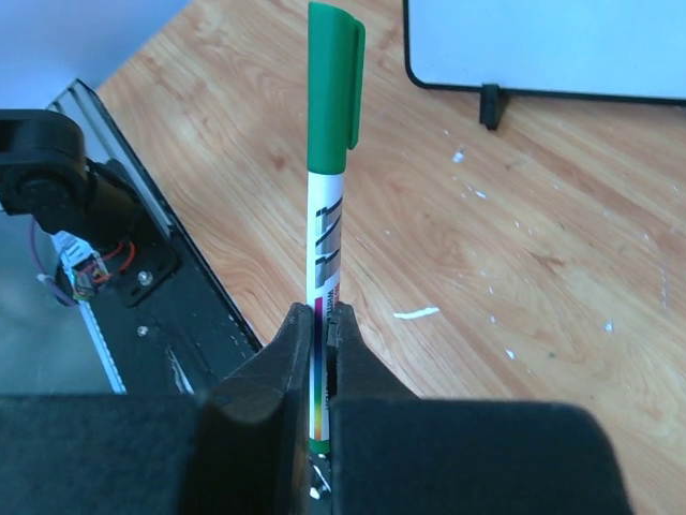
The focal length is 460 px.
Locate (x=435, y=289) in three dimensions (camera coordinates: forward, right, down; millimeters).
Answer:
(344, 69, 24)

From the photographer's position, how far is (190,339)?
1.340ft

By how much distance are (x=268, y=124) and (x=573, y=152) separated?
0.955 ft

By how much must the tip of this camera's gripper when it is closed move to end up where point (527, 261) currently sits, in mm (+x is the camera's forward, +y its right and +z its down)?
(178, 137, -16)

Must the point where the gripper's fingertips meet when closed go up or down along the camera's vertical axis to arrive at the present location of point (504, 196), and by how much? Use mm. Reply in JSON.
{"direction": "up", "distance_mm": 65}

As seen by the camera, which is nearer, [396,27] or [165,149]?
[396,27]

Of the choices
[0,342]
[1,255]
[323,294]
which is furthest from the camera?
[1,255]

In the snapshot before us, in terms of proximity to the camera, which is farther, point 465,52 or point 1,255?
point 1,255

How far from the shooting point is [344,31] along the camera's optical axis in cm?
11.1

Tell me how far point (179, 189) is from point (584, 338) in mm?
404

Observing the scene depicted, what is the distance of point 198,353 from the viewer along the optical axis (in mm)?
400

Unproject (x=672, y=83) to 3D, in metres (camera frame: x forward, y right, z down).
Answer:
(0.298, 0.217, -0.115)

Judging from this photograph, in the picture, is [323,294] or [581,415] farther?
[323,294]

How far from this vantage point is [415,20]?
36.7 centimetres

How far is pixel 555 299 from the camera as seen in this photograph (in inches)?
12.21

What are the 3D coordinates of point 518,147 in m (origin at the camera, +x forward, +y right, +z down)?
(0.364, 0.139, -0.087)

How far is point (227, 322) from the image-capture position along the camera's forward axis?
15.84 inches

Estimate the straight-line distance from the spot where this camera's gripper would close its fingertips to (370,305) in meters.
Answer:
0.212

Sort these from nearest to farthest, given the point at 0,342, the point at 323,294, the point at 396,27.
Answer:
the point at 323,294 → the point at 396,27 → the point at 0,342

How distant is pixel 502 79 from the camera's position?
35.5cm

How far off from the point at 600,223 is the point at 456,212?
10.1cm

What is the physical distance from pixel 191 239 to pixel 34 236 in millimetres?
239

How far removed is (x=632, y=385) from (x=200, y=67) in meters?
0.550

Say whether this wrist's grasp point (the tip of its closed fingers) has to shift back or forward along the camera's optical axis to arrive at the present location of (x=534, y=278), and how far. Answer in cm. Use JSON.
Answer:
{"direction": "forward", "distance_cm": 17.1}

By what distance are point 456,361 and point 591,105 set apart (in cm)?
22.4

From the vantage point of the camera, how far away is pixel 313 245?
0.133 metres

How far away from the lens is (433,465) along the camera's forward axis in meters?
0.031
